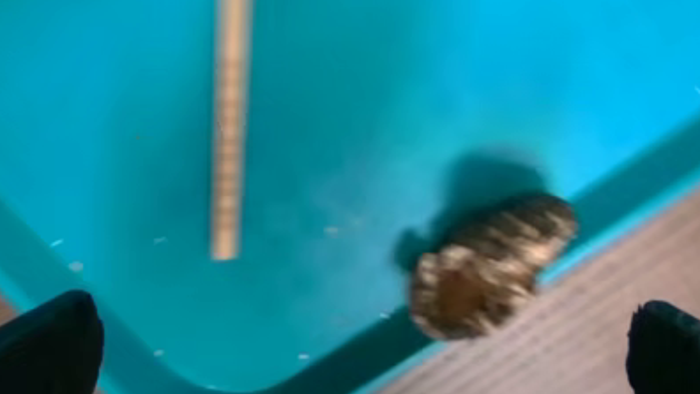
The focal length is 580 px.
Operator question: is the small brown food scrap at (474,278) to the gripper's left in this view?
no

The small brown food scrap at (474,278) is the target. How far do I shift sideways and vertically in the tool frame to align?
The gripper should go 3.7 centimeters to the right and 6.5 centimeters down.

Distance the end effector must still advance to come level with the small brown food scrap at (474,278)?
The small brown food scrap at (474,278): 8.4 centimeters.

